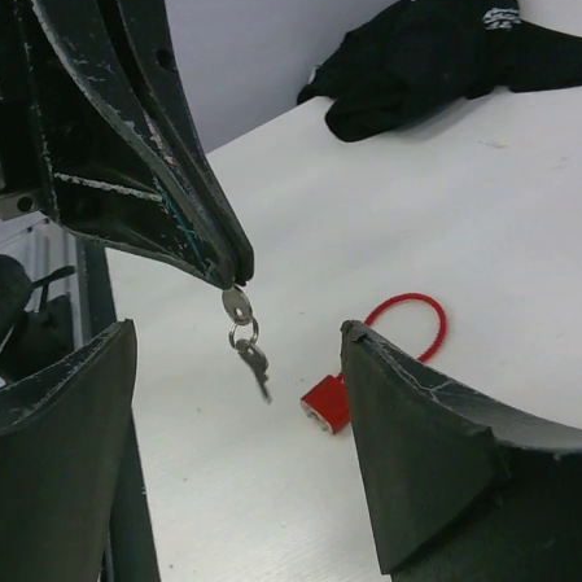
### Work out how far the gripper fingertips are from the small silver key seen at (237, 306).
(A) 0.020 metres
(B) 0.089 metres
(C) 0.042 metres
(A)

